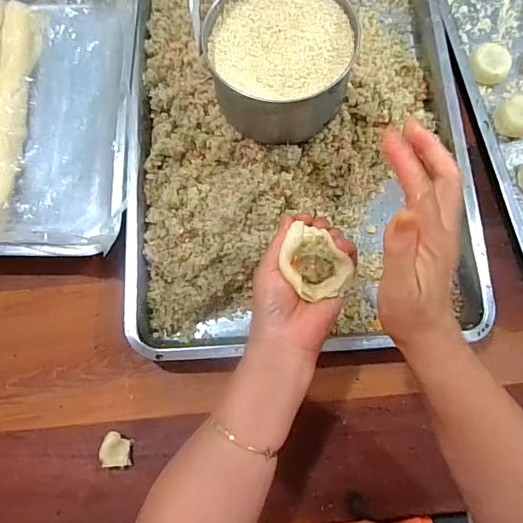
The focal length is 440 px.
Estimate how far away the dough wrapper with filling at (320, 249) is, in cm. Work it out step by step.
Edge pixels: (287, 229), (342, 295)
Real span ≈ 7.4 cm
Span in pixels = √((342 - 287)² + (295 - 229)²) = 86 px
Distance from the camera = focal length · real span / span in pixels = 440 · 7.4 / 86 = 37.9 cm
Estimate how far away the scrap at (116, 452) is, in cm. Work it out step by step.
Edge pixels: (116, 431), (116, 468)
Real span ≈ 4.0 cm
Span in pixels = 468 - 431 = 37 px
Distance from the camera = focal length · real span / span in pixels = 440 · 4.0 / 37 = 47.6 cm
